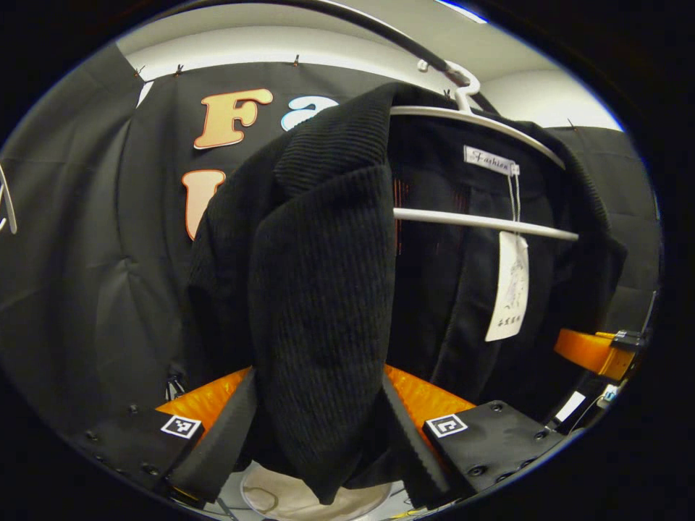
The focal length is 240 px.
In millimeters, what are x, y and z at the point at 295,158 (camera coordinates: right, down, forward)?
(-26, -62, 109)

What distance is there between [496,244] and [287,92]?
95.8cm

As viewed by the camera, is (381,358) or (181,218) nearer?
(381,358)

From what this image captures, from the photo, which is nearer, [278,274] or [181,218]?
[278,274]

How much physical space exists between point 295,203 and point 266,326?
0.231 ft

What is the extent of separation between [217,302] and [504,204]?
0.23 m

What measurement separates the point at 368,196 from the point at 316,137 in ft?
0.17

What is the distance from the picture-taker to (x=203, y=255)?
0.14 m

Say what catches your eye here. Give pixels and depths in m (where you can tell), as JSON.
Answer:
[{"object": "white hanger", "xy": [483, 221]}, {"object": "pale round hamper", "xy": [288, 496]}, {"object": "black ribbed jacket", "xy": [317, 289], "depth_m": 0.097}]

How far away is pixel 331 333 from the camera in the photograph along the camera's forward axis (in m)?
0.10

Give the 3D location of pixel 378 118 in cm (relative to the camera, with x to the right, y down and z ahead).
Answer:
(1.9, -8.2, 9.8)

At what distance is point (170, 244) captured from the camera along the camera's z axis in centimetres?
63.9

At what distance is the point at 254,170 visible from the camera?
0.447 ft

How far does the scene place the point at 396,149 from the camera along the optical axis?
14.8 centimetres

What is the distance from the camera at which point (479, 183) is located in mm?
139

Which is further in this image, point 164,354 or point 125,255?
point 164,354

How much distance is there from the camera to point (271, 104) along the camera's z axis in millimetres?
650

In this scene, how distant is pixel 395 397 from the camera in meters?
0.09
